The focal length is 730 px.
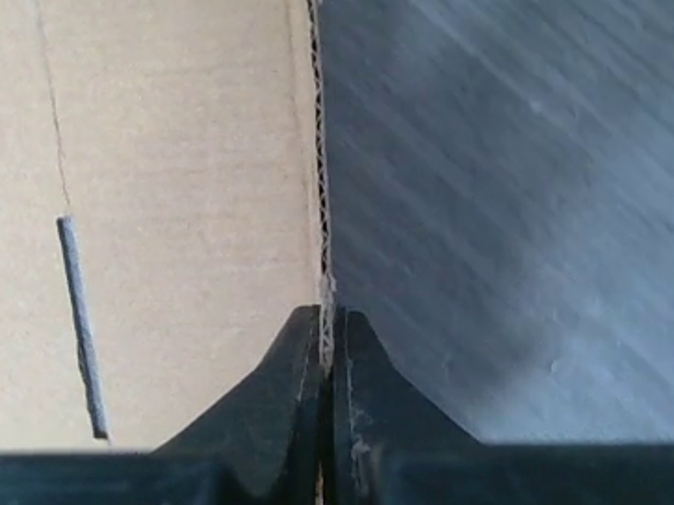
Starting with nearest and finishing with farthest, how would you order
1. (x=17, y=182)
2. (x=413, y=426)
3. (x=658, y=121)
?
(x=413, y=426) < (x=658, y=121) < (x=17, y=182)

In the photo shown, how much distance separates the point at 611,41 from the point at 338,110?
0.059 meters

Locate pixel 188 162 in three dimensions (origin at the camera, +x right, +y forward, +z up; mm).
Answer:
(-34, 167, 21)

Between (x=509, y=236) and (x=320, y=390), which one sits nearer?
(x=320, y=390)

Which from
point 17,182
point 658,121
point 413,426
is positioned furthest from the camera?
point 17,182

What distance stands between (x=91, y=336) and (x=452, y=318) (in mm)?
89

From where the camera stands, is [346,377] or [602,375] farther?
[602,375]

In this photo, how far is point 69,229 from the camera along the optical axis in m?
0.177

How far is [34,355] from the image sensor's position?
187 mm

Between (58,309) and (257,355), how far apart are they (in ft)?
0.170

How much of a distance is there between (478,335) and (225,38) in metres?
0.088

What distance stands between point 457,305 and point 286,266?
41 mm

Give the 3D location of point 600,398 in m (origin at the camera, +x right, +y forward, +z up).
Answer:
(0.061, 0.168, -0.033)

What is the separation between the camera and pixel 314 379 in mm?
105

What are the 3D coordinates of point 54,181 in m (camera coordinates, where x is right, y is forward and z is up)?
(-0.068, 0.174, 0.017)

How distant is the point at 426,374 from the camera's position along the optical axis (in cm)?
17.4

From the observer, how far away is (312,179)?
0.542ft

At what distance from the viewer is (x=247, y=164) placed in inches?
6.52

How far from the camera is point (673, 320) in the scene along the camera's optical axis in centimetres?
16.1

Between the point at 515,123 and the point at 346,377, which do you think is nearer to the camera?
the point at 346,377

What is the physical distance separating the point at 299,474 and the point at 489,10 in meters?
0.111

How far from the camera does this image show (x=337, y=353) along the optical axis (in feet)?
0.379

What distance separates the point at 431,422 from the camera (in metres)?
0.089
